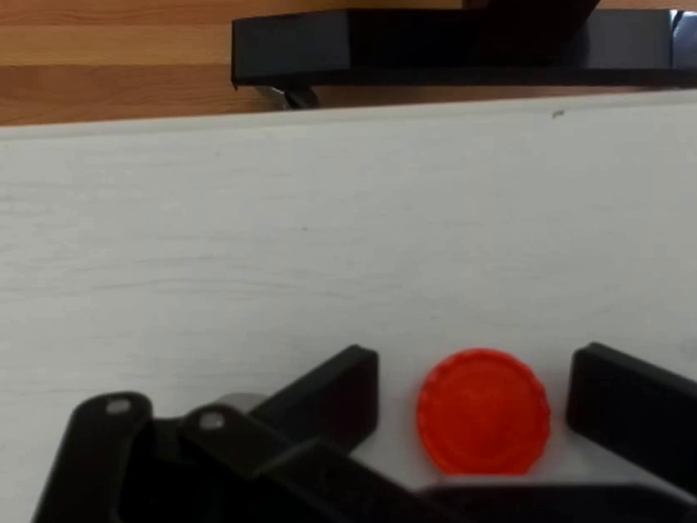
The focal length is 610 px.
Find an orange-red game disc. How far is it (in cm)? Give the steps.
Position in the image: (481, 407)
Edge pixels: (417, 411), (549, 411)
Size in the image = 549 - 417 = 132 px
True size ≈ 3.2 cm
Depth = focal length × true size / size in the image = 610 × 3.2 / 132 = 14.8 cm
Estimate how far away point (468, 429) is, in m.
0.15
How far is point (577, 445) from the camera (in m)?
0.15
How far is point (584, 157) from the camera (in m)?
0.16
